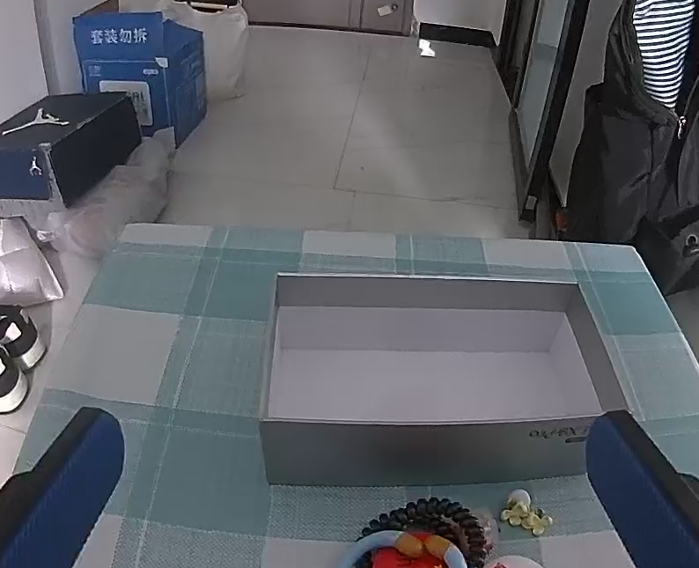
Estimate the camera's range to the point at <588, 150>.
A: 0.3 m B: 0.6 m C: 1.3 m D: 0.1 m
B: 0.6 m

Does the camera see the point at <52, 0> from a shorter distance than the point at <520, 50>?
A: Yes B: No
A: Yes

Looking at this photo, would you say the point at <273, 57> is nearer to the camera than the point at <680, 209>?
A: Yes B: No
B: No

How much distance separates the camera from the point at <213, 122>?
A: 1.5 m B: 2.6 m
A: 1.5 m

Give an estimate of the distance between the point at <52, 0> and the point at <520, 50>.
A: 2.2 m B: 1.6 m
B: 1.6 m

Work out how far the point at <288, 166> is from the camera's viewpoint.
A: 1.3 m B: 0.7 m C: 2.5 m D: 0.4 m
A: 1.3 m

